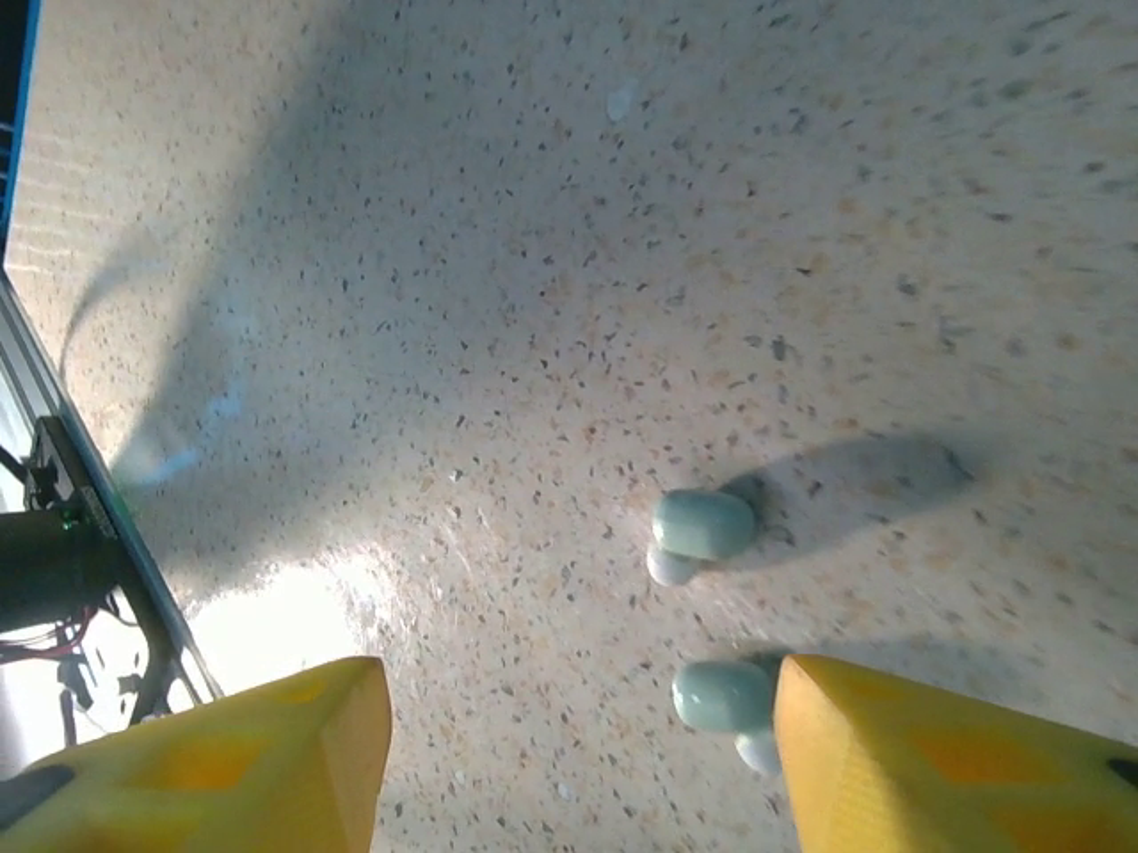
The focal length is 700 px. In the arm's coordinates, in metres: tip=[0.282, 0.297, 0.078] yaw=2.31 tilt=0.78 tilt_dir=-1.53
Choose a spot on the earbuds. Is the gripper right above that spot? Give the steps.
Earbuds: at (703, 525)
Spot straight below the gripper: (772, 600)
Error right in the picture: about -0.009 m
Error up in the picture: about 0.017 m
Picture right, in the arm's axes = (cos(yaw), sin(yaw)) = (cos(2.31), sin(2.31)) = (-0.674, 0.739)
Picture up, in the arm's axes = (-sin(yaw), cos(yaw)) = (-0.739, -0.674)
Move = error right * picture right + error up * picture up = -0.009 * (-0.674, 0.739) + 0.017 * (-0.739, -0.674) = (-0.006, -0.018) m
Goal = tip + move = (0.282, 0.297) + (-0.006, -0.018) = (0.276, 0.279) m
Length of the move = sqrt((-0.006)^2 + (-0.018)^2) = 0.019 m
Lined up (within 0.02 m)? 0.019 < 0.02, so yes
